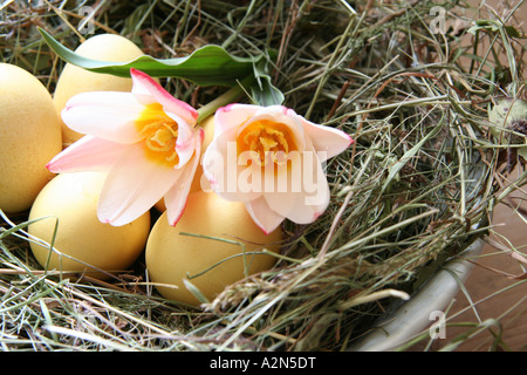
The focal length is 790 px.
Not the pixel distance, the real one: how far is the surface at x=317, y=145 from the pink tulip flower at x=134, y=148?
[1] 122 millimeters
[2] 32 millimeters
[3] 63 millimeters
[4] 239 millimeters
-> 3
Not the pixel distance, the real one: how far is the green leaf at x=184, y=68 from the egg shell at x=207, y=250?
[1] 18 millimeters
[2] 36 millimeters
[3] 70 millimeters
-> 3
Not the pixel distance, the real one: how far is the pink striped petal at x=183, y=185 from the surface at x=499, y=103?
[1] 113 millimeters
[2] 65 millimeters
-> 1
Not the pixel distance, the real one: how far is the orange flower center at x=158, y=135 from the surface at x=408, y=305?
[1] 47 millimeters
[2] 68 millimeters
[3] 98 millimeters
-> 3
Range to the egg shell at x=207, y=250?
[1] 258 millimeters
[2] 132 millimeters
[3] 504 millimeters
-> 1
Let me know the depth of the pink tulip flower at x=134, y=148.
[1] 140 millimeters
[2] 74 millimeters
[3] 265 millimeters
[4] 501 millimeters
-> 3
